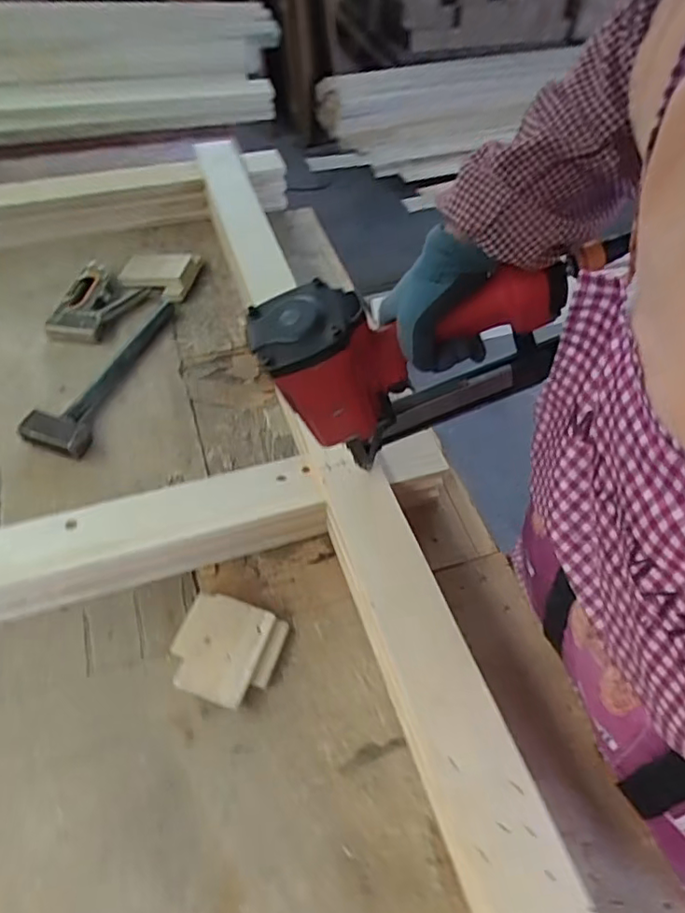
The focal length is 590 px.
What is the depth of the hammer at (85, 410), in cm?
84.9
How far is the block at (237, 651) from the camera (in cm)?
61.0
